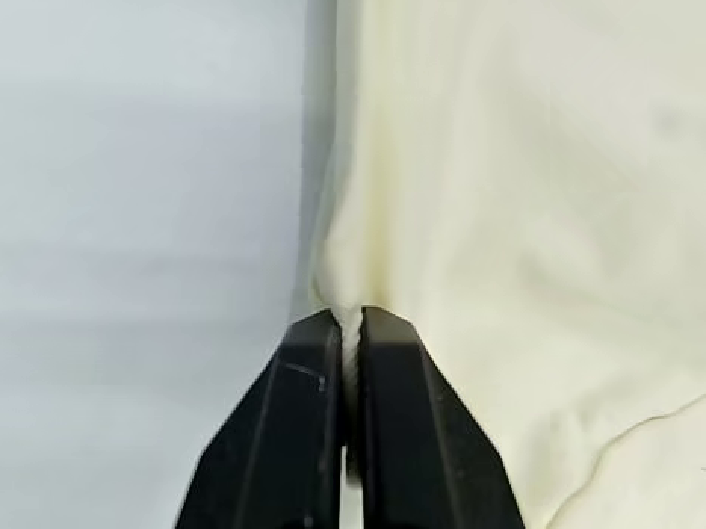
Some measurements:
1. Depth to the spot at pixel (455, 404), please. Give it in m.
Its depth is about 0.065 meters.
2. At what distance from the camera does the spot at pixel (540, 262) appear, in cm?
Approximately 11.6 centimeters.
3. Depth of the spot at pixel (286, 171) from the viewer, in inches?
It's 4.2 inches away.
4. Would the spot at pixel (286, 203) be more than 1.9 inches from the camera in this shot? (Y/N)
Y
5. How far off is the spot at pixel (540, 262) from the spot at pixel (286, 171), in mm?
I get 66 millimeters.
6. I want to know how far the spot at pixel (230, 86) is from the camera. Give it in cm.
10.8 centimeters, roughly.
